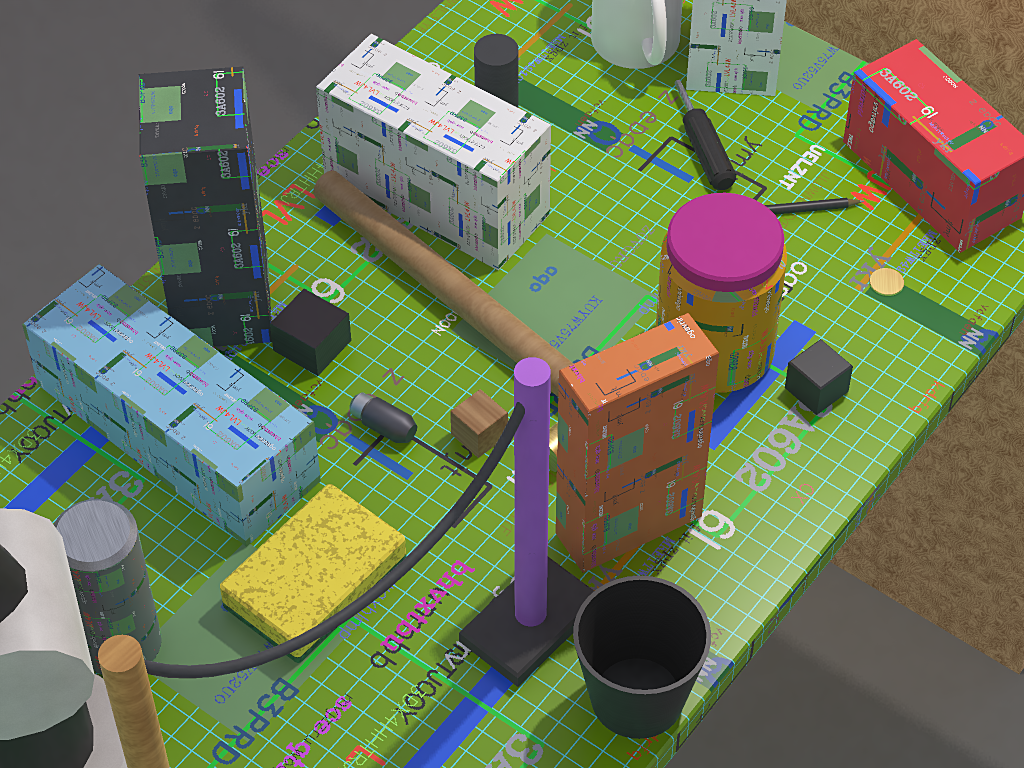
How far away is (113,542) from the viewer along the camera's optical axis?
4.848ft

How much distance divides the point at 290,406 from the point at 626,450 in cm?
23.7

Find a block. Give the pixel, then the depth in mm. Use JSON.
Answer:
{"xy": [310, 332], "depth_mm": 1706}

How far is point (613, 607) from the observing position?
5.047ft

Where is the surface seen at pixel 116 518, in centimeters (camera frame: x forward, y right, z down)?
(148.8, -24.1, 8.2)

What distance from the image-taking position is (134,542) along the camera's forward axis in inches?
58.35

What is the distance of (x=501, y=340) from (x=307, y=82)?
4.742ft

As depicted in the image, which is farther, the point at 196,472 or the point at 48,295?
the point at 48,295

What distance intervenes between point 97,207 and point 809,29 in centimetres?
115.4

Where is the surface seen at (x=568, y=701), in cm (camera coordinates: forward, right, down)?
(156.3, 3.6, 20.3)

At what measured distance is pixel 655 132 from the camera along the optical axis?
1863 millimetres

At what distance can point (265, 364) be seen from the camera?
1.729 meters

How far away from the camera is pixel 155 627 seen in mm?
1563

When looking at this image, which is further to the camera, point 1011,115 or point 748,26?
point 1011,115

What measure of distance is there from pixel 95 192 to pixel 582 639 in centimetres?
161.6

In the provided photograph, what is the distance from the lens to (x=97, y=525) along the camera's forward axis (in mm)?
1485

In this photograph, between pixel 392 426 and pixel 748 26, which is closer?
pixel 392 426

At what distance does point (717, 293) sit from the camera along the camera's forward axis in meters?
1.625
